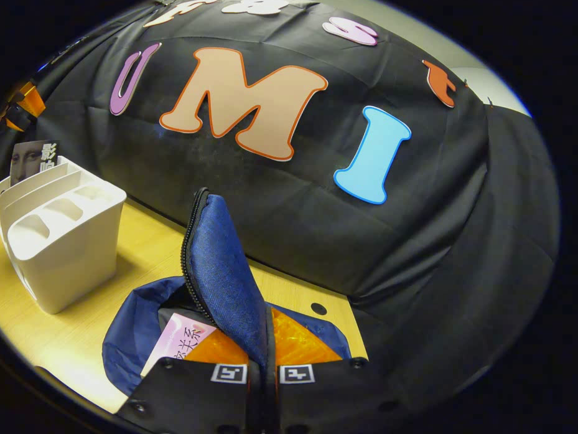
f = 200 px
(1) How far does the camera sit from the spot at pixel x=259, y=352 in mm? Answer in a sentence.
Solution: Along the camera's viewing axis, the spot at pixel x=259, y=352 is 73 millimetres out.
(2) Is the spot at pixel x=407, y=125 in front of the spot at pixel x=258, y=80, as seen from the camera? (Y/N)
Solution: N
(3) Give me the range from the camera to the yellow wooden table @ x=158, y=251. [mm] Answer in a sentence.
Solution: The estimated depth of the yellow wooden table @ x=158, y=251 from the camera is 446 millimetres.
